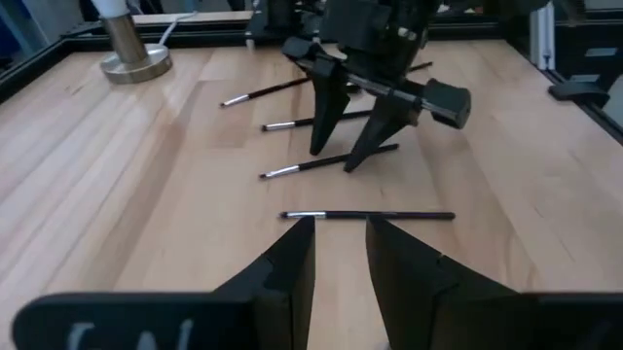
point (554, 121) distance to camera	34.3 cm
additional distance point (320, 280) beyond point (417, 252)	14.3 cm
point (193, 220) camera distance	26.1 cm
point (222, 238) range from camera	24.7 cm
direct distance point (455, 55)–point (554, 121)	18.0 cm
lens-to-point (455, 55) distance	46.7 cm
